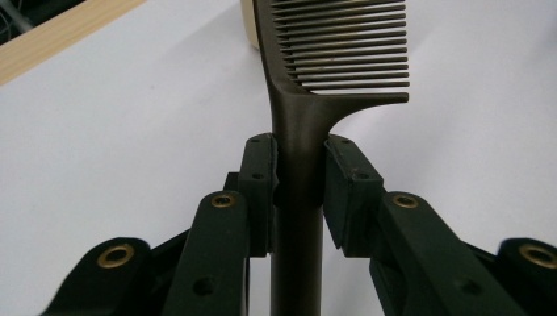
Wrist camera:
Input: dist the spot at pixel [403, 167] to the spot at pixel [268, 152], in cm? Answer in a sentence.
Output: The direct distance between the spot at pixel [403, 167] and the spot at pixel [268, 152] works out to 13.6 cm.
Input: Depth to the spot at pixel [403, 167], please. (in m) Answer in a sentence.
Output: Along the camera's viewing axis, the spot at pixel [403, 167] is 0.196 m out.
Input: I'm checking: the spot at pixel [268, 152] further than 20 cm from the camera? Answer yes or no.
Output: No.
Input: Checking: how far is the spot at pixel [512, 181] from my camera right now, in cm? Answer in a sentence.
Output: The camera sees the spot at pixel [512, 181] at a depth of 18.8 cm.
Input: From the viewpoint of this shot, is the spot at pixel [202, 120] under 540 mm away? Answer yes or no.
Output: Yes.
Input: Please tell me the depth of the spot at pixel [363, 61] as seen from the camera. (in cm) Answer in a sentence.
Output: In camera coordinates, the spot at pixel [363, 61] has a depth of 9.5 cm.
